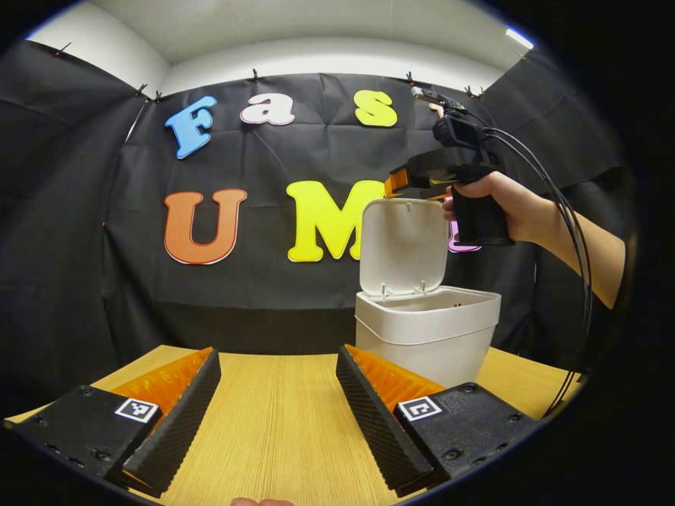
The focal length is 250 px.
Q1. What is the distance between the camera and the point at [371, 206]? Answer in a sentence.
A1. From where the picture was taken, the point at [371, 206] is about 41.4 cm away.

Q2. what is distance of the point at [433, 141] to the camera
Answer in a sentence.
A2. The camera sees the point at [433, 141] at a depth of 85.4 cm.

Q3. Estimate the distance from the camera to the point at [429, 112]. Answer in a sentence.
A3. The point at [429, 112] has a depth from the camera of 86.2 cm.

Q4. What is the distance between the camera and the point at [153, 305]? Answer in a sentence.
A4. The picture puts the point at [153, 305] at a depth of 60.2 cm.

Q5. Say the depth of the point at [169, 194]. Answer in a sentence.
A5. From where the picture was taken, the point at [169, 194] is about 65.7 cm away.

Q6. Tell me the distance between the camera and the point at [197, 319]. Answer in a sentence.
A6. From the viewpoint of this photo, the point at [197, 319] is 63.5 cm away.

